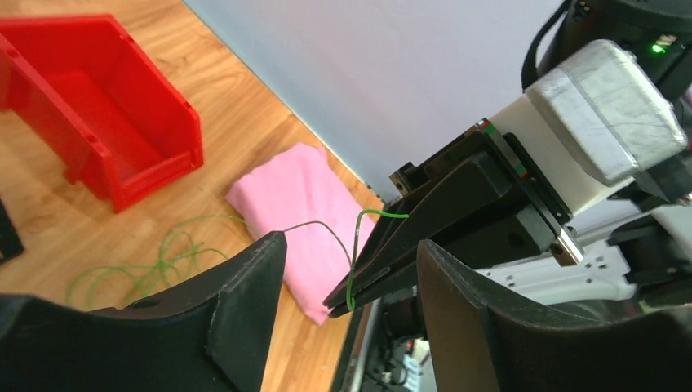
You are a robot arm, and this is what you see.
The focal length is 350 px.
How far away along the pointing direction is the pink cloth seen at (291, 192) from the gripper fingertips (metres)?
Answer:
Along the tool axis, the pink cloth seen at (291, 192) sits beyond the tool tip by 0.25 metres.
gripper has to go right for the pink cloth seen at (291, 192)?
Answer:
No.
